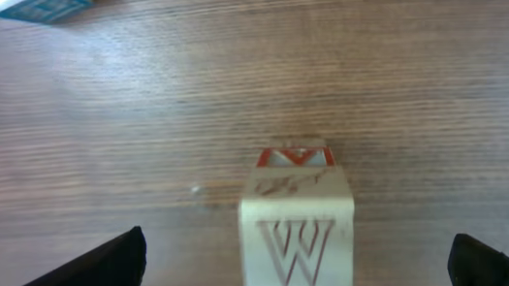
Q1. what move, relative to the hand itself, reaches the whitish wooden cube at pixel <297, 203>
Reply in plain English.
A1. Expressed in the hand's own frame, the displacement to the whitish wooden cube at pixel <297, 203> is 0.0in to the right, 0.8in up and 0.1in back.

